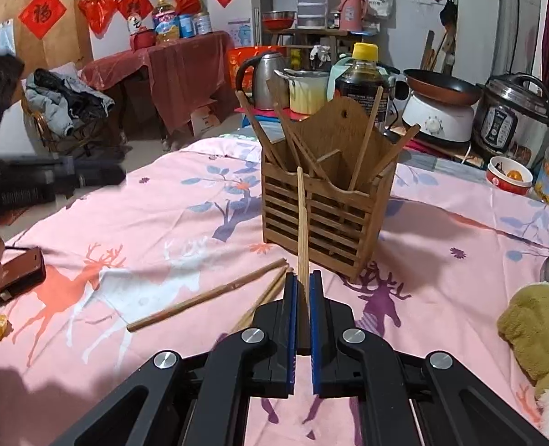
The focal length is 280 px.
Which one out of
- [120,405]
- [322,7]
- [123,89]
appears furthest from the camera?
[123,89]

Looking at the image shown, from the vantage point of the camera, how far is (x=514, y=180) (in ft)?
1.40

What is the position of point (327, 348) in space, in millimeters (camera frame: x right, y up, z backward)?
(14, -36, -73)

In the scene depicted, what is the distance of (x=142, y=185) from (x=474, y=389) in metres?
0.60

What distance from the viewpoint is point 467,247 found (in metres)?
0.35

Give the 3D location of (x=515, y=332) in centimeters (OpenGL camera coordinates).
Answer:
(24.8, -12.2, -19.6)

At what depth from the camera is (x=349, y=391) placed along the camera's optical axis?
0.06 meters

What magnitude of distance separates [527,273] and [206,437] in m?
0.46

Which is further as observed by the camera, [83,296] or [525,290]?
[83,296]

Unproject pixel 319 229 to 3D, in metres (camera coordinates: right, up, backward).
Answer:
(0.052, -0.008, -0.323)

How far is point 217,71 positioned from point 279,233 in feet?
6.45

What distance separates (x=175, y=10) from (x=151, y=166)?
1.52m

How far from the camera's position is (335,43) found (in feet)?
5.50

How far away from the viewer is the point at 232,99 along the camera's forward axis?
212.2 cm

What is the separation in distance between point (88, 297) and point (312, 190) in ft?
1.03

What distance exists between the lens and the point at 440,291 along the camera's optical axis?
29.1 cm

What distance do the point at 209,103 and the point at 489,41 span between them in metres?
2.17

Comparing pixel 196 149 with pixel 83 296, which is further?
pixel 196 149

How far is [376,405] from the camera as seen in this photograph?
48 millimetres

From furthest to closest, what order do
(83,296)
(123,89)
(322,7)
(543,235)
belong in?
(123,89) > (322,7) > (543,235) > (83,296)

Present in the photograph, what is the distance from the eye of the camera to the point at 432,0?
1.35 metres

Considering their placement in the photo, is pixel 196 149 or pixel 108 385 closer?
pixel 108 385

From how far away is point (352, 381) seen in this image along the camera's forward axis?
6.1 centimetres
